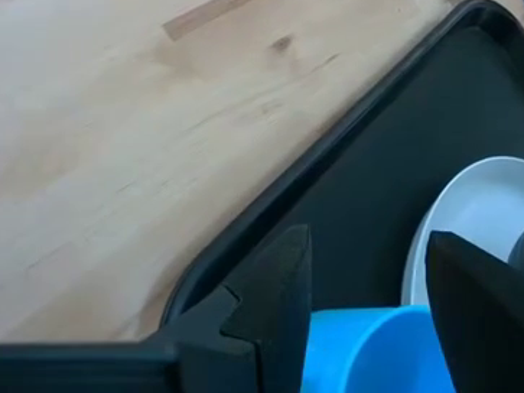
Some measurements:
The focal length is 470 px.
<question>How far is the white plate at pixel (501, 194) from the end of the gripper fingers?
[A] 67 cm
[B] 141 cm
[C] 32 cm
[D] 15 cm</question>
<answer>C</answer>
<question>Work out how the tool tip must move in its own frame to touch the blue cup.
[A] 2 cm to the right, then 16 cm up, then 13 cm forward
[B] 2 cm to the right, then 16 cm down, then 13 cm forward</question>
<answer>B</answer>
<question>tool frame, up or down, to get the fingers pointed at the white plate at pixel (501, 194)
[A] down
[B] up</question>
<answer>A</answer>
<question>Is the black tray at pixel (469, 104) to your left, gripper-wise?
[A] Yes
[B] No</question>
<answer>B</answer>
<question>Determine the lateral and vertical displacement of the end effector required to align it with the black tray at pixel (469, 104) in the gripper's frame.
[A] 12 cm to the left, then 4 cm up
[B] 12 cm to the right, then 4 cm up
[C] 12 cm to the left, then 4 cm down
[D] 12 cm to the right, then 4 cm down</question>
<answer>D</answer>
